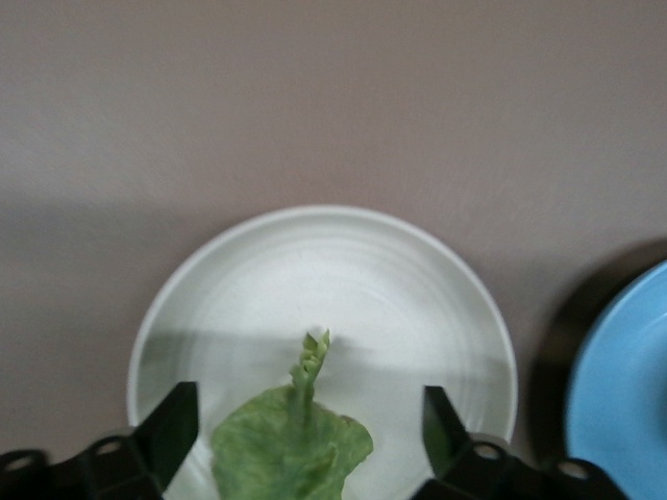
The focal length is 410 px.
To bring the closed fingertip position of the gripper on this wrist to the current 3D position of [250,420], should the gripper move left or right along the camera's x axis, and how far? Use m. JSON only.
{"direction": "left", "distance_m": 0.032}

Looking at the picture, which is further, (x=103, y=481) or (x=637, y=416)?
(x=637, y=416)

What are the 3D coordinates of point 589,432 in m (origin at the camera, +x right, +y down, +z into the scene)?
(0.142, 0.100, 0.225)

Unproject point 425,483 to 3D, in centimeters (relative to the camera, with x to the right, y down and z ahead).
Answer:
(1.9, 5.0, 8.7)

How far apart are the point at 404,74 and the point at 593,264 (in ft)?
0.500

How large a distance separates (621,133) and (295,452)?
24.5 centimetres

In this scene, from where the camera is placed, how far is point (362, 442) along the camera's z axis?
0.207 meters

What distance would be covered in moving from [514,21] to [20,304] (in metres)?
0.312

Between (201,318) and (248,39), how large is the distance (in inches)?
5.91

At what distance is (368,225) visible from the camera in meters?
0.204

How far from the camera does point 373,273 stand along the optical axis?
0.218 metres

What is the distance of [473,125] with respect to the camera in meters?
0.222

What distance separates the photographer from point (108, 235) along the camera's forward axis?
0.219m

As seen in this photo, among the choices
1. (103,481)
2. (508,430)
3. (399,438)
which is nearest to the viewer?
(103,481)

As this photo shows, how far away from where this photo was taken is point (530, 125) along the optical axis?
8.80 inches

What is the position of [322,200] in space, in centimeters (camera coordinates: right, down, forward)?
(-0.8, -3.0, 22.2)

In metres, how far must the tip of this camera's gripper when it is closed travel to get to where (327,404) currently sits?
0.067

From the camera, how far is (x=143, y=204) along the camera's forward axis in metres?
0.218

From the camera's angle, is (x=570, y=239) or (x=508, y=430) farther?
(x=570, y=239)

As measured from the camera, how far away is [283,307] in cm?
22.1

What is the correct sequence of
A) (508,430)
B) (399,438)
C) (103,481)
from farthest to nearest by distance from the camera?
(399,438) → (508,430) → (103,481)

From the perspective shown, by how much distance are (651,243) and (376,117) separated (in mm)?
175

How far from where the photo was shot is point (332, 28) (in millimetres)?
215

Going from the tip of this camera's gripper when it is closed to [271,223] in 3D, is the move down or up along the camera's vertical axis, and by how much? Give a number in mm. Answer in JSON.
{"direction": "up", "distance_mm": 77}

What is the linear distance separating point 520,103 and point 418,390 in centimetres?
17.0

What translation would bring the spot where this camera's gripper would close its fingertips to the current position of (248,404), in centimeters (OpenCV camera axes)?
(-3.5, 1.5, 4.2)
